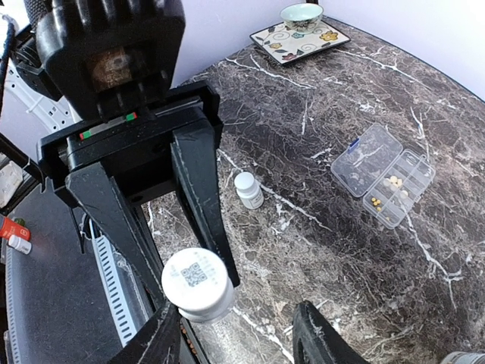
- How wide do my fingers need to spread to hold the small white bottle at <248, 189> in centimeters? A rough figure will do. Write numbers in words.
- Three centimetres.
- Which is further into the scene, the cap at <195, 282> or the small white bottle at <248, 189>?
- The small white bottle.
